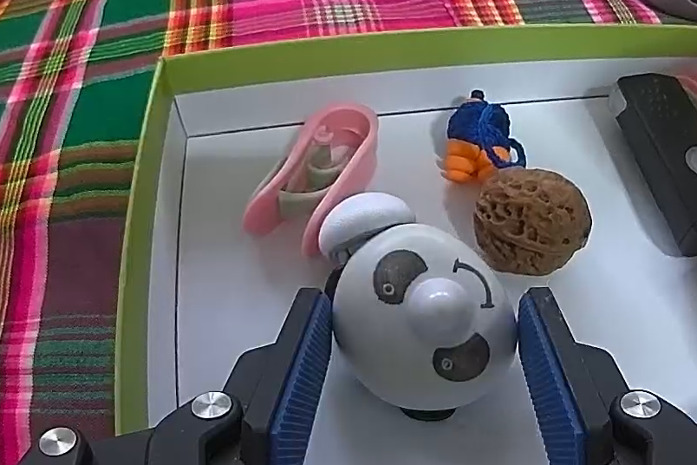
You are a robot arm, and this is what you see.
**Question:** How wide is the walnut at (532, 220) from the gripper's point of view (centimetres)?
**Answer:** Edge to edge, the walnut at (532, 220) spans 3.2 centimetres.

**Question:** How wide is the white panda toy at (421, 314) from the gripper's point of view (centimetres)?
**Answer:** Edge to edge, the white panda toy at (421, 314) spans 3.9 centimetres.

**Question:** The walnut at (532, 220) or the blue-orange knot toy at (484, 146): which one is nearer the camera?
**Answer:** Comparing the walnut at (532, 220) with the blue-orange knot toy at (484, 146), the nearer to the camera is the walnut.

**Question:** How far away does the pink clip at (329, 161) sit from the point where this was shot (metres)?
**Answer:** The estimated depth of the pink clip at (329, 161) from the camera is 0.149 metres.

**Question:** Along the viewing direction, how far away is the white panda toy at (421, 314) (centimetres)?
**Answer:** The white panda toy at (421, 314) sits 10.9 centimetres from the camera.

